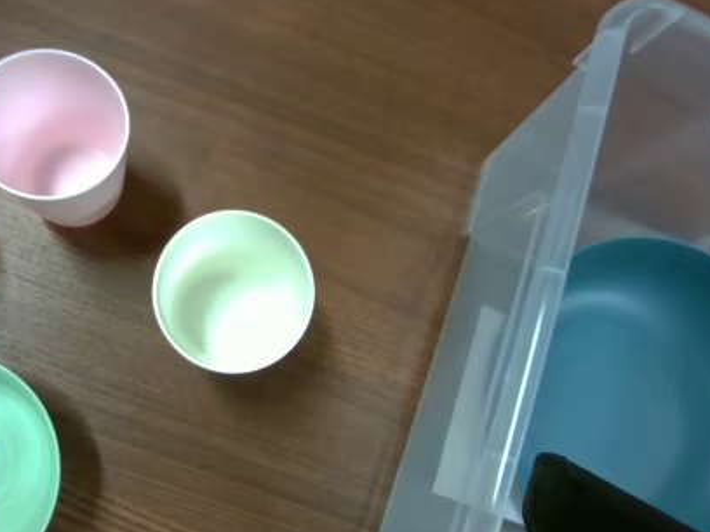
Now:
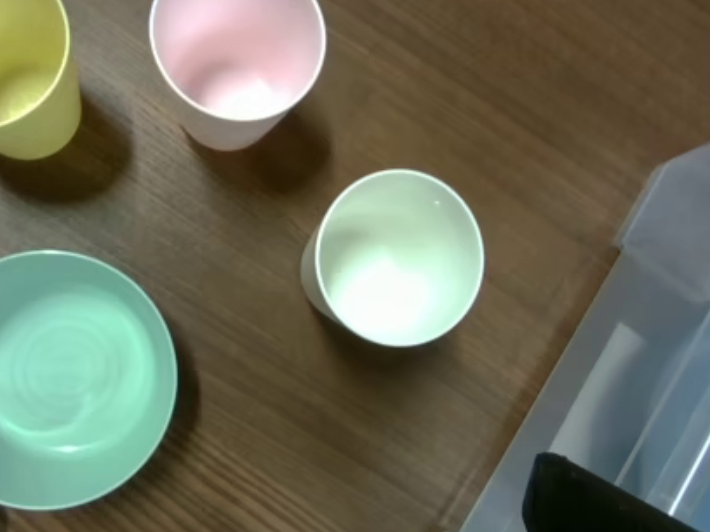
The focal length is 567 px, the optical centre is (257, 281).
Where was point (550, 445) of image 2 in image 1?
[447, 433]
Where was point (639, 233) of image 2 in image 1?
[480, 220]
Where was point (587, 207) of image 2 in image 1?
[431, 207]
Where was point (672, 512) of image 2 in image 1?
[501, 465]
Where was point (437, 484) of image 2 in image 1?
[349, 496]
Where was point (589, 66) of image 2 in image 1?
[403, 84]
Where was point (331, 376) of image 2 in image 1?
[224, 414]
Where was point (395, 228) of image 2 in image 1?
[249, 263]
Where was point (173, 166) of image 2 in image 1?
[36, 249]
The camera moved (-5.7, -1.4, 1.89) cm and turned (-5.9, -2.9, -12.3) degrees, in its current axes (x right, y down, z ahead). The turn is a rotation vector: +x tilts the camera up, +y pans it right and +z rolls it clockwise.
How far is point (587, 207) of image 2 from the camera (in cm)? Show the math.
Match in image 1: (431, 207)
Lens distortion: small
With the camera's turn undone = (431, 207) rotated by (5.9, 2.9, 12.3) degrees = (484, 189)
Parallax in x = 484 − 587 = -103 px
Pixels from centre = 484 − 257 = 227 px
Depth = (focal length × move right − pixels from centre × move ahead) / parallax = (567 × (-5.7) − 227 × 1.89) / (-103) = (-3231.9 − 429.03) / (-103) = -3660.93 / (-103) = 35.5 cm
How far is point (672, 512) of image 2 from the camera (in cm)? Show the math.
Match in image 1: (501, 465)
Lens distortion: small
With the camera's turn undone = (501, 465) rotated by (5.9, 2.9, 12.3) degrees = (488, 456)
Parallax in x = 488 − 672 = -184 px
Pixels from centre = 488 − 257 = 231 px
Depth = (focal length × move right − pixels from centre × move ahead) / parallax = (567 × (-5.7) − 231 × 1.89) / (-184) = (-3231.9 − 436.59) / (-184) = -3668.49 / (-184) = 19.9 cm
